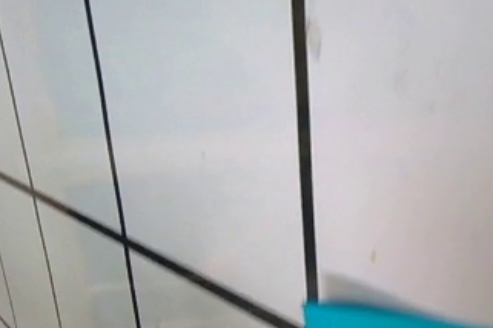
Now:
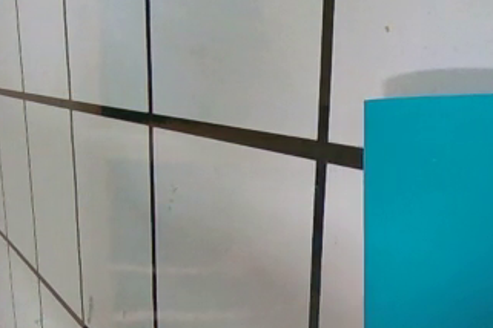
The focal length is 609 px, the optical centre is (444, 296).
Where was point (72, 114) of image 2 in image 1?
[36, 202]
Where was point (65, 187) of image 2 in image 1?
[38, 269]
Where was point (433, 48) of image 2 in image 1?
[424, 292]
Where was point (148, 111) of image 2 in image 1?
[121, 232]
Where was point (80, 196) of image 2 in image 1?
[56, 284]
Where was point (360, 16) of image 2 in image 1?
[342, 232]
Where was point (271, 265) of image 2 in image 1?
out of view
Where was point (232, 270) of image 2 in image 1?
out of view
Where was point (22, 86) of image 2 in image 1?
out of view
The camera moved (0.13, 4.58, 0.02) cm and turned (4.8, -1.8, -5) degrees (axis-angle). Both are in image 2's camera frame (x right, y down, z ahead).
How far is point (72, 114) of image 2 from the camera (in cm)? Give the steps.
Same point in image 1: (36, 202)
Lens distortion: too large to triangulate
Depth ≈ 25.6 cm
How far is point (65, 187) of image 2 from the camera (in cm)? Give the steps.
Same point in image 1: (38, 269)
Lens distortion: too large to triangulate
Depth ≈ 28.3 cm
